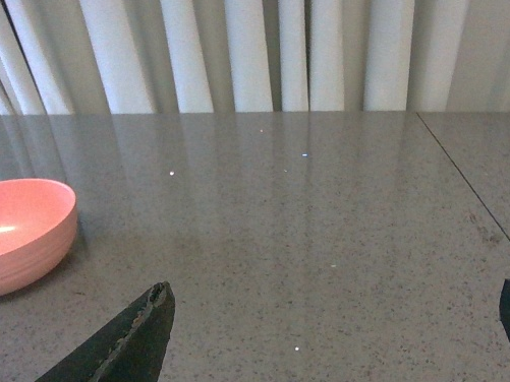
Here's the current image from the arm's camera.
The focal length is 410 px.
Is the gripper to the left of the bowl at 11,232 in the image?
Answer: Nope.
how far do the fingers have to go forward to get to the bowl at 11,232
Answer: 23.5cm.
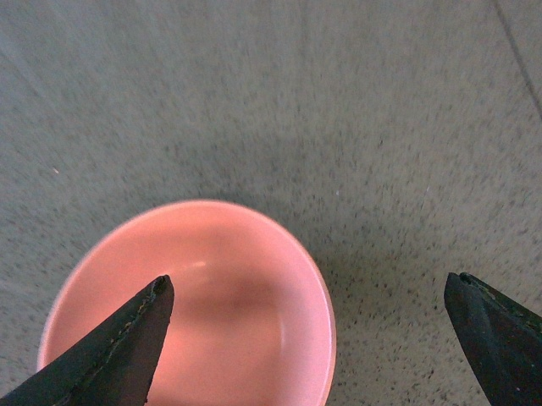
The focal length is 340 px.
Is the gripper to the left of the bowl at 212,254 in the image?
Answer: Nope.
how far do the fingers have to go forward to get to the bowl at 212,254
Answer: 8.5cm.
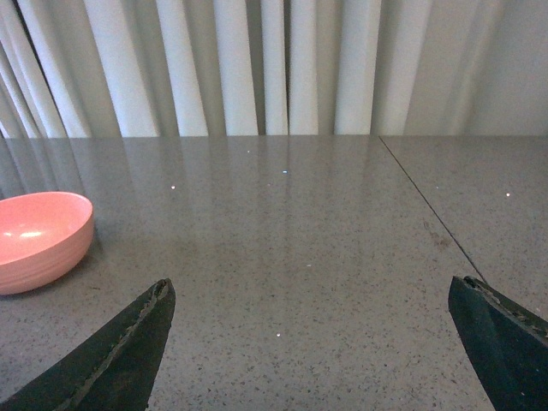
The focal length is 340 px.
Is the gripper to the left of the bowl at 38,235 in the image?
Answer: Nope.
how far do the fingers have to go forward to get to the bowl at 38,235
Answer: 23.6cm.
